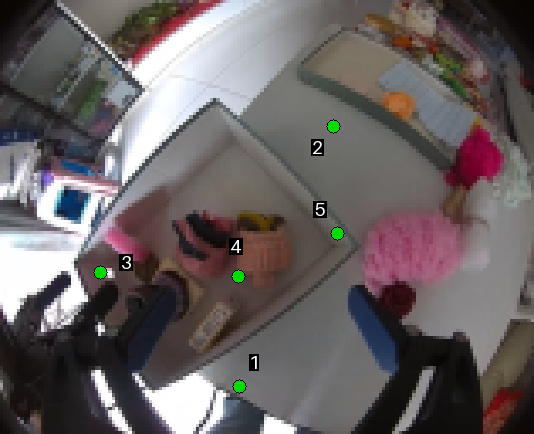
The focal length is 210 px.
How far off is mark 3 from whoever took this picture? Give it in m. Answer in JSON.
{"answer_m": 0.224}
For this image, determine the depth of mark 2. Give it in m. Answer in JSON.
{"answer_m": 0.260}
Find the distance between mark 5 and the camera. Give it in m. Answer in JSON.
{"answer_m": 0.177}
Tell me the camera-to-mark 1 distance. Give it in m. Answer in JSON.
{"answer_m": 0.241}
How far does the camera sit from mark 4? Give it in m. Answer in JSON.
{"answer_m": 0.255}
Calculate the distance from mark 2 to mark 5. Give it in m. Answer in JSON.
{"answer_m": 0.177}
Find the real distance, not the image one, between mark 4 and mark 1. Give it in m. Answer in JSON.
{"answer_m": 0.176}
